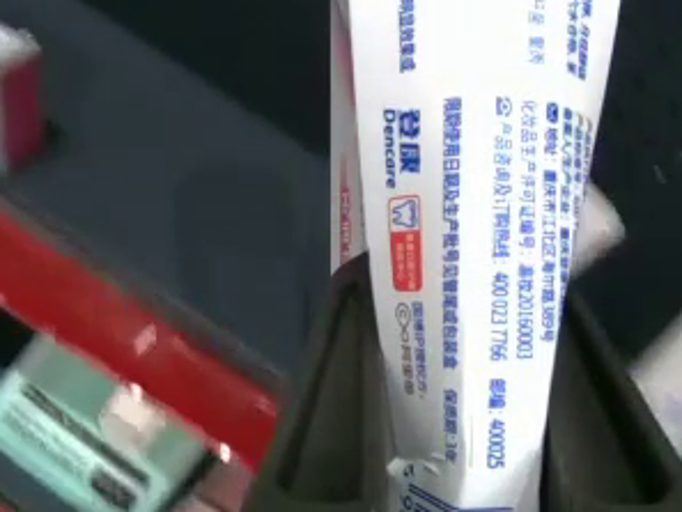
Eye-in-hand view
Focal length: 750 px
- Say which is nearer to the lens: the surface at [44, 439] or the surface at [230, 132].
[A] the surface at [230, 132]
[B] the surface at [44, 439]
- A
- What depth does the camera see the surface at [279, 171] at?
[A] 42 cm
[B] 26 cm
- A
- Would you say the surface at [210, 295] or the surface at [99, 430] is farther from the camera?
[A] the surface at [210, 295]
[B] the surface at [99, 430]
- B
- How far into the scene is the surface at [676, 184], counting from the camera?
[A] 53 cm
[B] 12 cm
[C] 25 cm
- A
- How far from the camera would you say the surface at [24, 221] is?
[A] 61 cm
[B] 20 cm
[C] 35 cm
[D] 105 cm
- C
